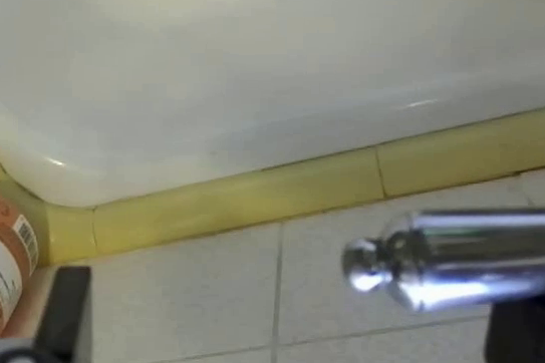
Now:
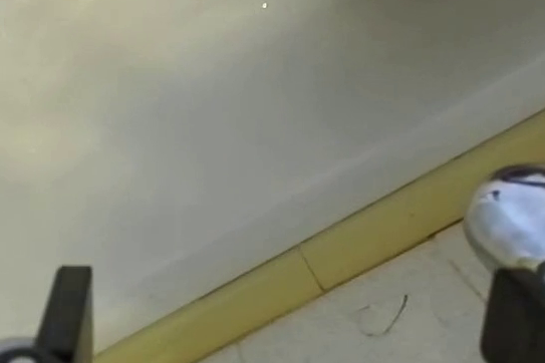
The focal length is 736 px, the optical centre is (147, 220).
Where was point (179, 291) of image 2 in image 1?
[242, 157]
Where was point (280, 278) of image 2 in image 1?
[347, 173]
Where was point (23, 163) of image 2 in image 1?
[136, 10]
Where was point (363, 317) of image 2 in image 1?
hidden
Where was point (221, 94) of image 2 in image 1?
out of view
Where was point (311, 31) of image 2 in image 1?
out of view
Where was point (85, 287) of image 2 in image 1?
on the gripper
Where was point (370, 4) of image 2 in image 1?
out of view
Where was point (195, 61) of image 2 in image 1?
out of view
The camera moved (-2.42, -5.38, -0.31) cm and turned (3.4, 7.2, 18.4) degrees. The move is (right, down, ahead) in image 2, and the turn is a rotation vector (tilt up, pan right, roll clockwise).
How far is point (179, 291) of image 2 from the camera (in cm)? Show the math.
Match in image 1: (242, 157)
Lens distortion: small
With the camera's turn undone = (242, 157) rotated by (-3.4, -7.2, -18.4) degrees = (133, 189)
Shift in y = 189 - 291 = -102 px
Pixels from centre = 189 - 220 = -31 px
Depth = (focal length * move down - pixels from centre * move ahead) / shift = (736 * (-5.38) - (-31) * (-0.31)) / (-102) = (-3959.68 - 9.61) / (-102) = -3969.29 / (-102) = 38.9 cm
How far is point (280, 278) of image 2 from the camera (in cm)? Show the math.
Match in image 1: (347, 173)
Lens distortion: small
With the camera's turn undone = (347, 173) rotated by (-3.4, -7.2, -18.4) degrees = (234, 172)
Shift in y = 172 - 278 = -106 px
Pixels from centre = 172 - 220 = -48 px
Depth = (focal length * move down - pixels from centre * move ahead) / shift = (736 * (-5.38) - (-48) * (-0.31)) / (-106) = (-3959.68 - 14.88) / (-106) = -3974.56 / (-106) = 37.5 cm
